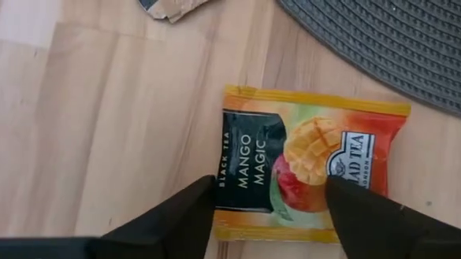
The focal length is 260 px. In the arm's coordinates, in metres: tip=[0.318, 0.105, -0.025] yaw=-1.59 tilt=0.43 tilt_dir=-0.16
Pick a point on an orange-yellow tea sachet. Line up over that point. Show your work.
Orange-yellow tea sachet: pixel (302, 137)
Spot straight below the gripper: (273, 188)
Error right in the image ≈ 0.008 m
Error up in the image ≈ 0.020 m
Image right, in the arm's axes = (cos(yaw), sin(yaw)) = (cos(-1.59), sin(-1.59)) = (-0.019, -1.000)
Image up, in the arm's axes = (-sin(yaw), cos(yaw)) = (1.000, -0.019)
Move = error right × image right + error up × image up = 0.008 × (-0.019, -1.000) + 0.020 × (1.000, -0.019) = (0.020, -0.008) m
Target = tip + move = (0.318, 0.105) + (0.020, -0.008) = (0.338, 0.097) m
Distance to move = √(0.020² + (-0.008)²) = 0.022 m
Lined up before the move (within 0.02 m)? 0.022 ≥ 0.02, so no
